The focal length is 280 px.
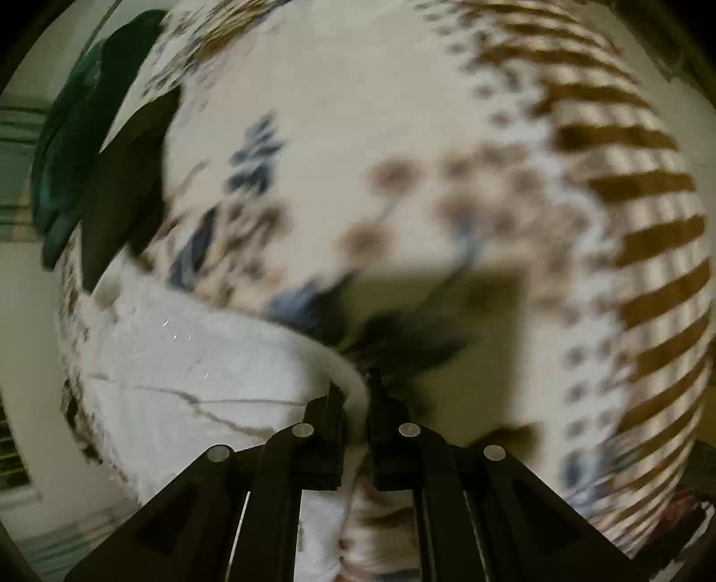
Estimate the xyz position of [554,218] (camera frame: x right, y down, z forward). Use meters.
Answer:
(0.091, -0.039, 0.099)

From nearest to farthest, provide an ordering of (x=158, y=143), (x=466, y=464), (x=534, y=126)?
(x=466, y=464)
(x=534, y=126)
(x=158, y=143)

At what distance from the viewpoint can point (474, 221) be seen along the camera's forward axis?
11.4cm

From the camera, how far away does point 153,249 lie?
0.23m

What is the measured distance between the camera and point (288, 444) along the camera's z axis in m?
0.07

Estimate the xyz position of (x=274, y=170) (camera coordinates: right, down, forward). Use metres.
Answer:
(-0.052, -0.084, 0.156)

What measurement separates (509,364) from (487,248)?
5.4cm

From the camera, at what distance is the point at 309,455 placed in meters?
0.07

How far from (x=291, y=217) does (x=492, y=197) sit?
0.11 m

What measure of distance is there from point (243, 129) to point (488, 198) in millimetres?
180

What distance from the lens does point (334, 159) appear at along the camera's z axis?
140mm

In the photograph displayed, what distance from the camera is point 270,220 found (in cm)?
15.9

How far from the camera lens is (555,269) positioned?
0.330 ft

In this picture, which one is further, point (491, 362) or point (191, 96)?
point (191, 96)

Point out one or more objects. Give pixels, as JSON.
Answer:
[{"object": "white garment", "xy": [188, 358]}]

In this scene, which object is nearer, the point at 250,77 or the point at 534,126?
the point at 534,126

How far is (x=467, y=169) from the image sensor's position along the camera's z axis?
113 mm

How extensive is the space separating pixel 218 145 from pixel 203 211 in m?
0.06
